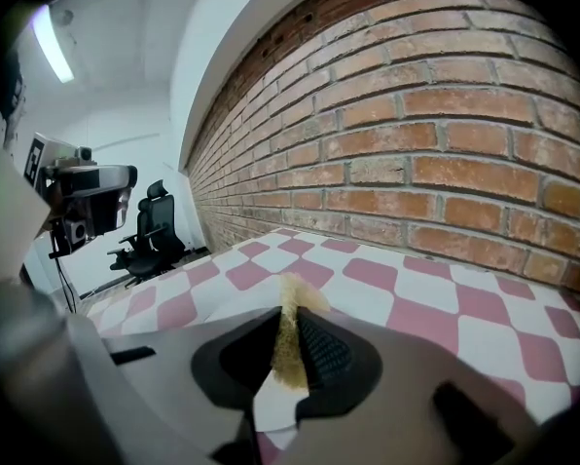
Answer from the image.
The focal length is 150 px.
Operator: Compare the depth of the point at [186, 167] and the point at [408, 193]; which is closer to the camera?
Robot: the point at [408, 193]
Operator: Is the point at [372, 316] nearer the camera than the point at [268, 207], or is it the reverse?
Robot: the point at [372, 316]
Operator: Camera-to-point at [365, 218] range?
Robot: 0.295 metres
